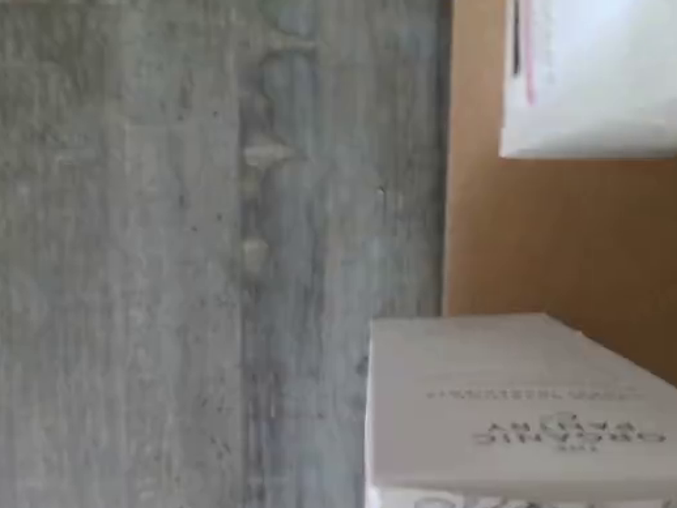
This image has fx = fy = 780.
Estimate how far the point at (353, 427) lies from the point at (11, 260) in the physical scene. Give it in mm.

around 183 mm

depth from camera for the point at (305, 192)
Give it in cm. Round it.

around 38 cm

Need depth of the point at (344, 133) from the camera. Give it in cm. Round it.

around 38 cm

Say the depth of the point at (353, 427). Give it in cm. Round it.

around 39 cm

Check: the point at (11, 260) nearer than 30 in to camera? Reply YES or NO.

YES

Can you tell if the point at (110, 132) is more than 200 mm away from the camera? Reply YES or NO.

YES

